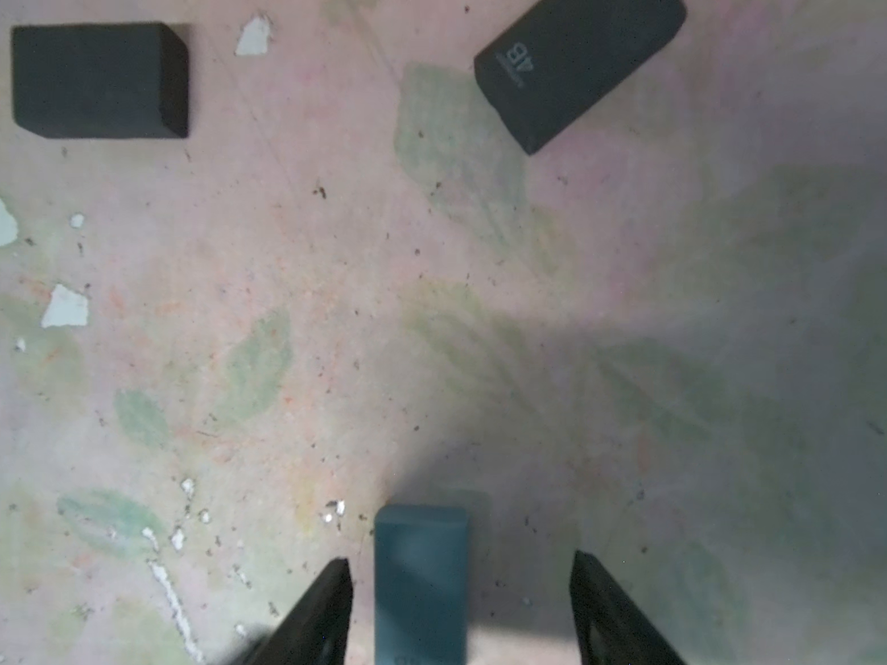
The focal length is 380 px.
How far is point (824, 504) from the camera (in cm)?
9.9
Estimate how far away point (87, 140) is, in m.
0.115
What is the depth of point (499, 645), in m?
0.109
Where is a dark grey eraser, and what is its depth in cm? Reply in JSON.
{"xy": [99, 80], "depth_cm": 10.3}
